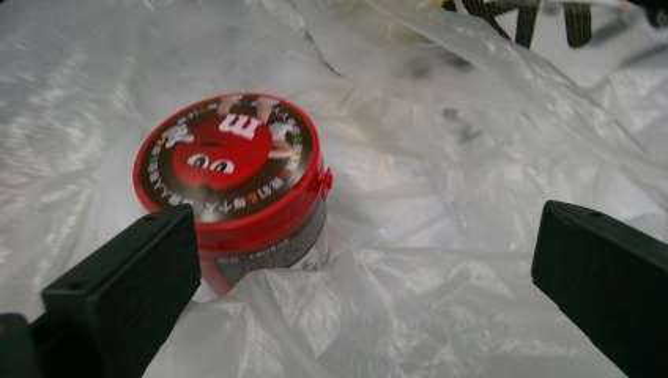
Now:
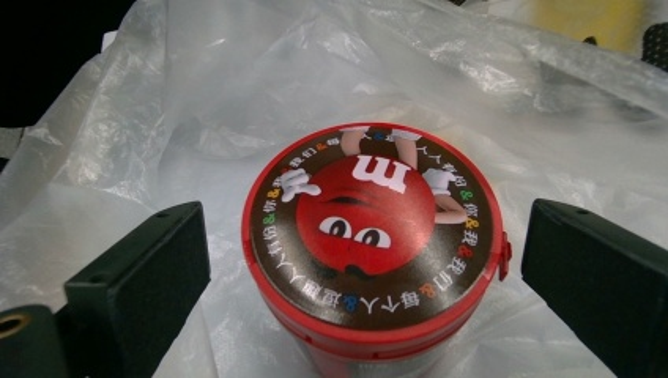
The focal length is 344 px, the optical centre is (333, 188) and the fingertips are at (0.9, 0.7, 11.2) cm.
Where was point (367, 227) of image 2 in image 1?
[219, 160]
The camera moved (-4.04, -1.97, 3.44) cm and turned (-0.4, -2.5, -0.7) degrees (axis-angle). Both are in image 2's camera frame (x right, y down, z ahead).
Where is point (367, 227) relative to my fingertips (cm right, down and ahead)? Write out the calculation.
In image 1: (219, 160)
Lens distortion: small
Without the rotation = (219, 160) rotated by (0.4, 2.5, 0.7) degrees = (236, 157)
Shift in x = 236 - 367 = -131 px
Pixels from centre = 236 - 333 = -97 px
Depth = (focal length · move right - pixels from centre · move ahead) / shift = (344 · (-4.04) - (-97) · 3.44) / (-131) = (-1389.76 - (-333.68)) / (-131) = -1056.08 / (-131) = 8.1 cm
Right of the camera = (x - centre x) · depth / focal length = (367 - 333) · 8.1 / 344 = 0.8 cm
Down from the camera = (y - centre y) · depth / focal length = (227 - 188) · 8.1 / 344 = 0.9 cm
From the fingertips = (right, down, depth) - fingertips = (0.8, 0.9, 8.1) - (0.9, 0.7, 11.2) = (-0.1, 0.2, -3.1) cm
Between the fingers? maybe
